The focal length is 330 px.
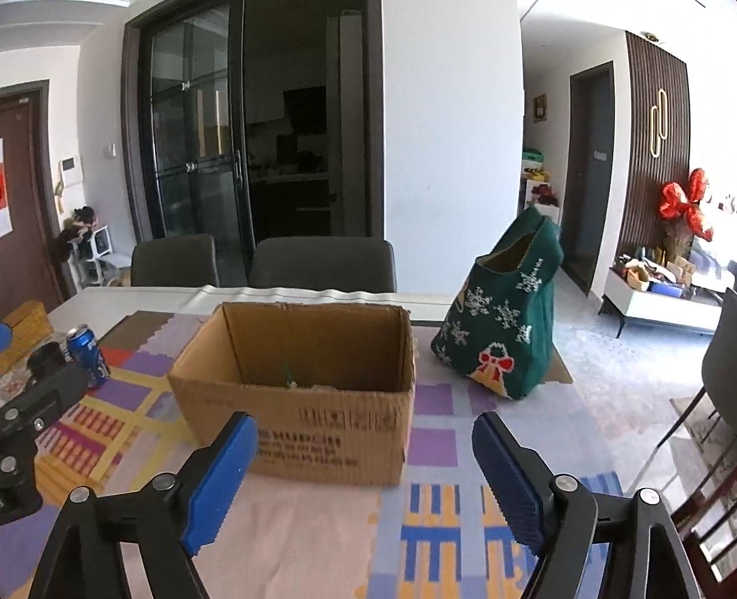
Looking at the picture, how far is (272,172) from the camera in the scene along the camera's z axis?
3443 millimetres

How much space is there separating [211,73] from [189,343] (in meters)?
1.738

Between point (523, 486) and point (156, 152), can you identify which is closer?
point (523, 486)

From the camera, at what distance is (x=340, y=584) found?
0.697 feet

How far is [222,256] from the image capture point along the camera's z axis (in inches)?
70.46

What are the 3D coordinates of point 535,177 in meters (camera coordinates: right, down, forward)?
(1.894, -1.427, 3.210)

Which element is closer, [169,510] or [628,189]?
[169,510]

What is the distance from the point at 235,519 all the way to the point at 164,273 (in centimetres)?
89.6

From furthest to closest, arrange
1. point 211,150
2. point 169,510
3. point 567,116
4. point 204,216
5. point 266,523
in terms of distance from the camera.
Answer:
point 567,116, point 204,216, point 211,150, point 266,523, point 169,510

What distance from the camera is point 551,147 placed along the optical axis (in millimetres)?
3031

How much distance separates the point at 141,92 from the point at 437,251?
1984 millimetres

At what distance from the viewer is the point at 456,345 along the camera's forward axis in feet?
1.481

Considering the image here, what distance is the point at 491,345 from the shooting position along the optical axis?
0.410m

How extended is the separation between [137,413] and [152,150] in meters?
1.812

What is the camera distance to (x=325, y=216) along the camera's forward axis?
11.121 ft

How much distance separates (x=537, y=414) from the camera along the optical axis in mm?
397

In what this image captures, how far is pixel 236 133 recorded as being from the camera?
142.3cm

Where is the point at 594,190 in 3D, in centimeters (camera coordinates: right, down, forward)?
(221.9, -111.7, 254.6)

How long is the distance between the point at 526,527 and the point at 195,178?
1997 millimetres

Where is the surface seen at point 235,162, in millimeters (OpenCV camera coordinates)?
(-678, -719, 1487)

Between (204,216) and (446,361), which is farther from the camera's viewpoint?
(204,216)

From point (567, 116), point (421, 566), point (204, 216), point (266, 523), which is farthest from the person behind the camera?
point (567, 116)

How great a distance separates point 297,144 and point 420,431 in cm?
368.1
